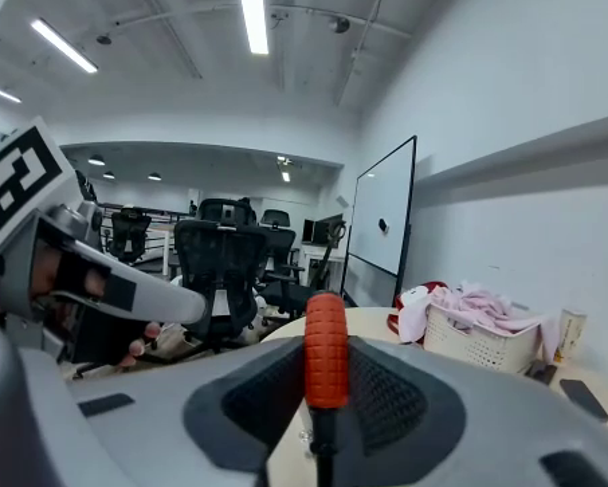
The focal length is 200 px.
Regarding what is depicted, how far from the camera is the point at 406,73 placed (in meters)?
1.39

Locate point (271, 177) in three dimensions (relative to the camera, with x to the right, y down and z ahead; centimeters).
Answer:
(-73.5, -146.7, 439.0)

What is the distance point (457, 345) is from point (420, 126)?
145.5 centimetres

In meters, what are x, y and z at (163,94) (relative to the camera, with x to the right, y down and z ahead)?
(-2.560, -2.586, 2.726)

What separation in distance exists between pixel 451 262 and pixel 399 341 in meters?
0.77

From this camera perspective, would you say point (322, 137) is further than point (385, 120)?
Yes

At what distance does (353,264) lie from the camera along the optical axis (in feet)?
9.29

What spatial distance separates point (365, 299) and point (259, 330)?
4.020 feet

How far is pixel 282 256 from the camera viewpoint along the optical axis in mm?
2420

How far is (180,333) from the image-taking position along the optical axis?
1.59 meters

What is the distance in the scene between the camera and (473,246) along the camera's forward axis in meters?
0.84

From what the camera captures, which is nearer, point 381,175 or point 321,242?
point 381,175

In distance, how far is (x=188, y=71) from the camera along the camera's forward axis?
2.66 meters

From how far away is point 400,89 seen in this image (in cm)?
151.0

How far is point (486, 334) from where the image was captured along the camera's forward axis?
29.7cm

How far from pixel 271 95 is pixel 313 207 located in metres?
2.41

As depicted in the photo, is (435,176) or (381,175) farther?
(381,175)

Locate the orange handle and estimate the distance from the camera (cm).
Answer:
(325,350), 10.6 cm
